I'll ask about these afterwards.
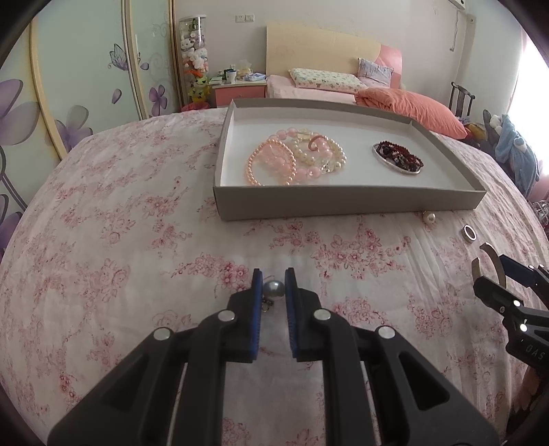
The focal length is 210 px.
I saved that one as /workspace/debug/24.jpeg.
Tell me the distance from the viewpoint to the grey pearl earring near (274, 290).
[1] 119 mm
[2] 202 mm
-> [1] 119 mm
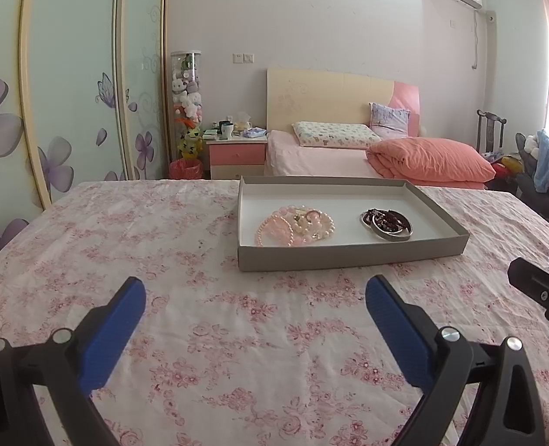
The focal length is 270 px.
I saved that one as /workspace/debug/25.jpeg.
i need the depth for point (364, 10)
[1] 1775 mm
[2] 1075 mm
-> [1] 1775 mm
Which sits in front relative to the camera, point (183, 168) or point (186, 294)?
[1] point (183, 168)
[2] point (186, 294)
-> [2] point (186, 294)
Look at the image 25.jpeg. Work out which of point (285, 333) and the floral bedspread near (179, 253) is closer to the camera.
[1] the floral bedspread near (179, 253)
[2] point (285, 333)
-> [2] point (285, 333)
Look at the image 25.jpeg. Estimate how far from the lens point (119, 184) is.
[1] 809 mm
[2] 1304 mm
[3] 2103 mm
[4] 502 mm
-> [4] 502 mm
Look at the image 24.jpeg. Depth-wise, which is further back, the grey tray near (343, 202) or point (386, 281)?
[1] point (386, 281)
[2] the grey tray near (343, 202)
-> [2] the grey tray near (343, 202)
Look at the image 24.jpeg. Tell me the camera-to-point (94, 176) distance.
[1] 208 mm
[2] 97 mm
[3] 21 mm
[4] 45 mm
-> [1] 208 mm
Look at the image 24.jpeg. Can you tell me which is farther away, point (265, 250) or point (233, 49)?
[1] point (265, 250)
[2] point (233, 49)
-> [2] point (233, 49)
